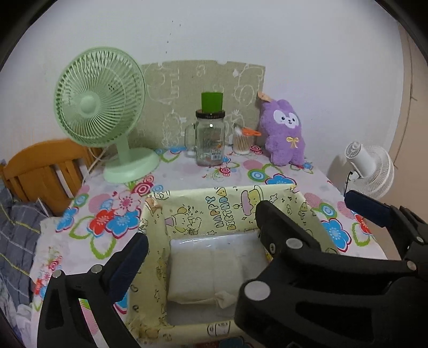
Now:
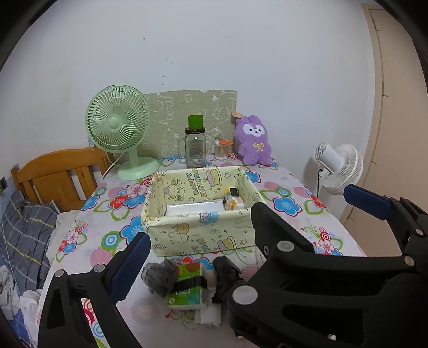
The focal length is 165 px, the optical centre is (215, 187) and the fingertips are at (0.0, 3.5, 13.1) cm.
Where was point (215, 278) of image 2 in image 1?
out of view
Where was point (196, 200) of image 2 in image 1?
[218, 233]
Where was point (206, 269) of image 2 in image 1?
out of view
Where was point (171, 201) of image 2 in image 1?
[177, 235]
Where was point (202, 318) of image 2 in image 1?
out of view
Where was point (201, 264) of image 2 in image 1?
out of view
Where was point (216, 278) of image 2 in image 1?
out of view
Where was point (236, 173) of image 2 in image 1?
[287, 196]
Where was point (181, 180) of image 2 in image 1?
[196, 208]
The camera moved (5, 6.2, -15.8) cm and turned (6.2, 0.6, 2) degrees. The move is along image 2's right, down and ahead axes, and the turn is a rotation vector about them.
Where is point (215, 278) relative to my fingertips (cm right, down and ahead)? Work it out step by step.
Match in image 1: out of view, so can't triangulate
Estimated depth ≈ 22.7 cm
Right of the camera ≈ 0.0 cm
Down from the camera ≈ 14.0 cm
From the fingertips = (right, down, depth) - fingertips = (0.0, 14.0, 22.7) - (0.0, 3.5, 13.1) = (0.0, 10.5, 9.6) cm
Between the fingers? no
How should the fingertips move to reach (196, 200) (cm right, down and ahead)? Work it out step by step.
Match in image 1: (218, 233)
Lens distortion: small
Corrected for the turn = (218, 233) rotated by (-6.2, -0.6, -2) degrees = (218, 253)
Parallax in y = 253 - 200 = 53 px
Pixels from centre = 253 - 187 = 66 px
Depth = (focal length * move down - pixels from centre * move ahead) / parallax = (165 * 6.2 - 66 * (-15.8)) / 53 = (1023 - (-1042.8)) / 53 = 2065.8 / 53 = 39.0 cm
Right of the camera = (x - centre x) * depth / focal length = (196 - 215) * 39.0 / 165 = -4.5 cm
Down from the camera = (y - centre y) * depth / focal length = (200 - 187) * 39.0 / 165 = 3.1 cm
From the fingertips = (right, down, depth) - fingertips = (-4.5, 3.1, 39.0) - (0.0, 3.5, 13.1) = (-4.5, -0.4, 25.9) cm
Between the fingers? no
